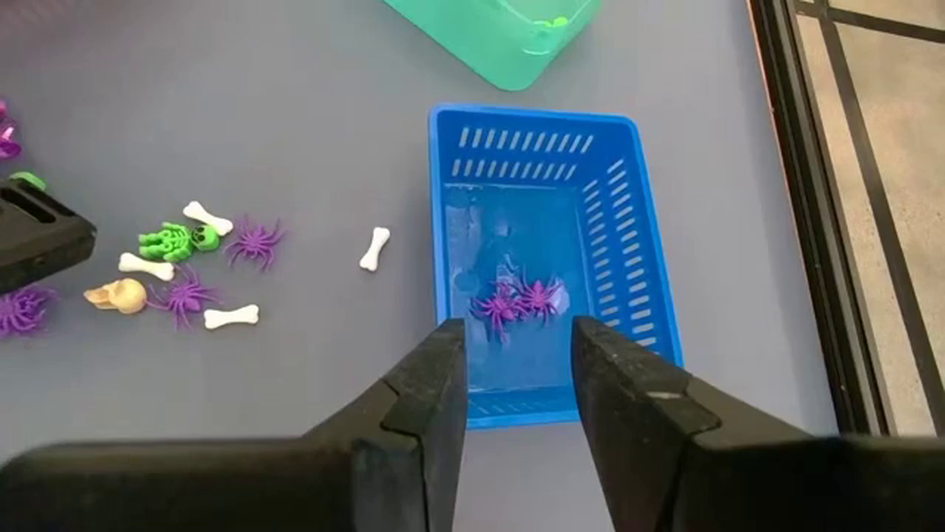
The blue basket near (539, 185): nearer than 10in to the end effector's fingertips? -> yes
